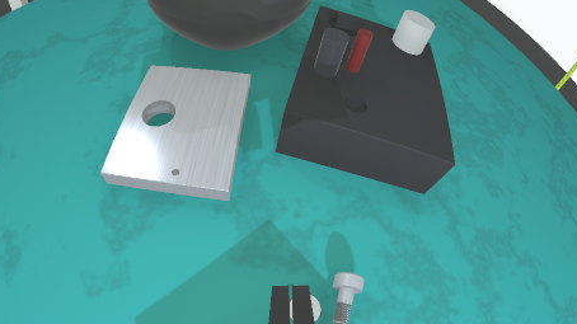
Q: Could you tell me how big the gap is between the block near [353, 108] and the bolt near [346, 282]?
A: About 0.084 m.
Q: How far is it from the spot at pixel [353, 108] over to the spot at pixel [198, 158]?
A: About 0.116 m.
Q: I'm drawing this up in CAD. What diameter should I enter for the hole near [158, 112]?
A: About 0.028 m.
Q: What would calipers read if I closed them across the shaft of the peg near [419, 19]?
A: About 0.034 m.
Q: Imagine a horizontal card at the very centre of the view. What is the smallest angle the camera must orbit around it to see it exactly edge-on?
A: About 56 deg.
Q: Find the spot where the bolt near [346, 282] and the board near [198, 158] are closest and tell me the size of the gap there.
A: About 0.087 m.
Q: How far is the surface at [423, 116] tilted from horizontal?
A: About 0 deg.
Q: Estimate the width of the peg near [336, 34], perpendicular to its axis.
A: About 0.019 m.
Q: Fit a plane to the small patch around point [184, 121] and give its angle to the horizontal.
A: About 0 deg.
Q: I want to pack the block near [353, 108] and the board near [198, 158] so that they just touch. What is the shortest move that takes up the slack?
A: About 0.029 m.
